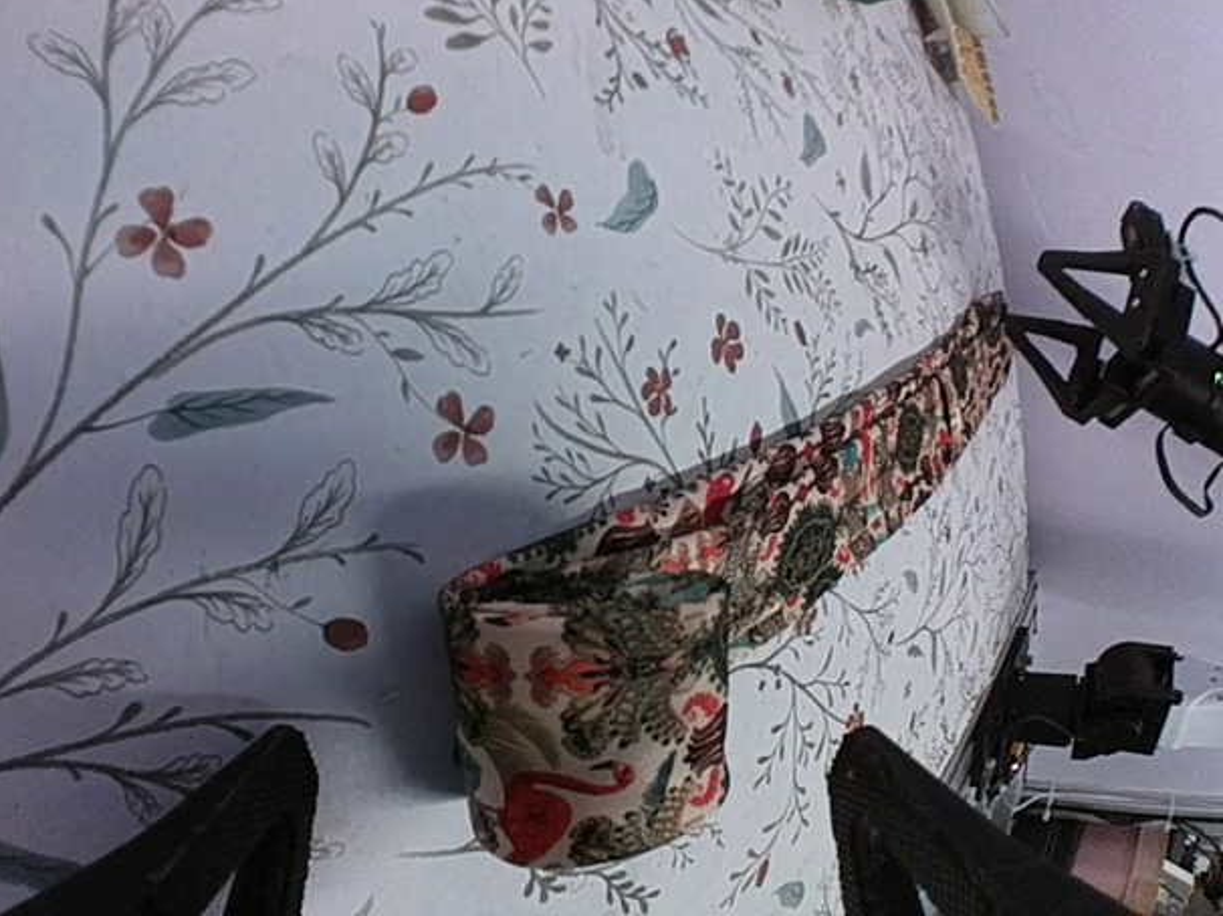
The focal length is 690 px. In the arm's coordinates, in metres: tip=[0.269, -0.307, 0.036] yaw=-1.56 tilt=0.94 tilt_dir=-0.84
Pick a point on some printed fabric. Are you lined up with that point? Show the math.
Printed fabric: pixel (592, 642)
Spot straight below the gripper: (565, 767)
Gap right in the picture ≈ 0.002 m
Gap up in the picture ≈ 0.020 m
Picture right, in the arm's axes = (cos(yaw), sin(yaw)) = (cos(-1.56), sin(-1.56)) = (0.011, -1.000)
Picture up, in the arm's axes = (-sin(yaw), cos(yaw)) = (1.000, 0.011)
Move = gap right × picture right + gap up × picture up = 0.002 × (0.011, -1.000) + 0.020 × (1.000, 0.011) = (0.020, -0.002) m
New position = tip + move = (0.269, -0.307) + (0.020, -0.002) = (0.289, -0.309) m
Distance to move = √(0.020² + (-0.002)²) = 0.02010 m
Lined up (within 0.02 m)? 0.02010 ≥ 0.02, so no
